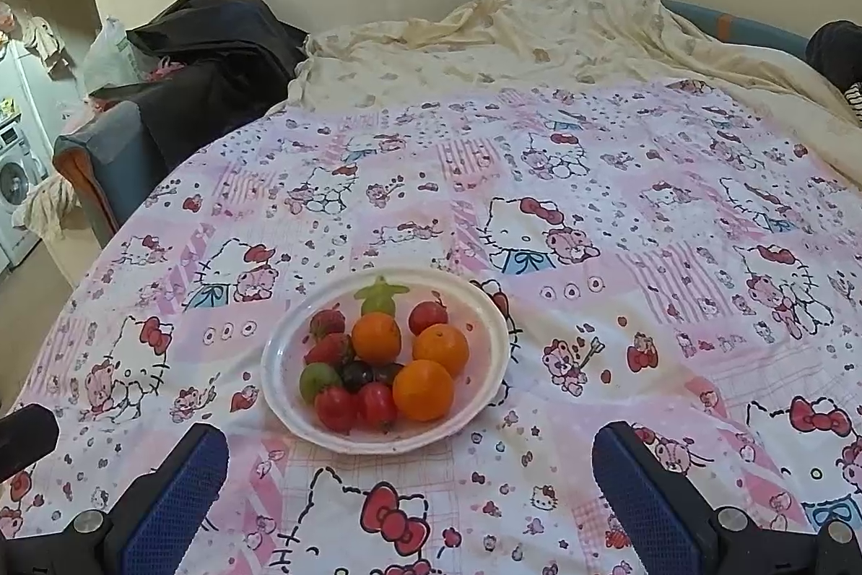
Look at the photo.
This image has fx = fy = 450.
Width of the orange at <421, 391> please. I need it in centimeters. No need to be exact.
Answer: 4 cm.
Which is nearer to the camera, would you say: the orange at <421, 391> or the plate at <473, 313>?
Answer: The orange.
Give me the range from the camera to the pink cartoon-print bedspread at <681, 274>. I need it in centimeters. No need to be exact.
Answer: 35 cm.
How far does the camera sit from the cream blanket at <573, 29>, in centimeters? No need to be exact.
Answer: 115 cm.
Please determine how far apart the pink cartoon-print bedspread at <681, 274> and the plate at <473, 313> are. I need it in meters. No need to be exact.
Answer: 0.20 m.
